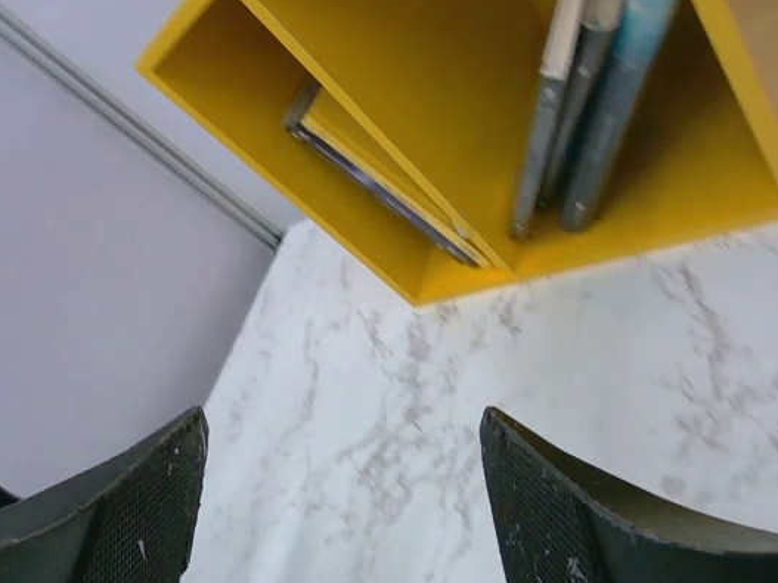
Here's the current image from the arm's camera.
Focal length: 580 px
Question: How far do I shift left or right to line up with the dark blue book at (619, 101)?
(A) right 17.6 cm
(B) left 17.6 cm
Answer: A

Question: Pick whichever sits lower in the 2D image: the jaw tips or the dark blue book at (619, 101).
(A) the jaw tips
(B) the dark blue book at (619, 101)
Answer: A

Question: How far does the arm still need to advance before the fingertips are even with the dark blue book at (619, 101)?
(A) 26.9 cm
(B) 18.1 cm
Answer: A

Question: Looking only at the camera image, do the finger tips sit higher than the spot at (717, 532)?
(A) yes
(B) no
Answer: A

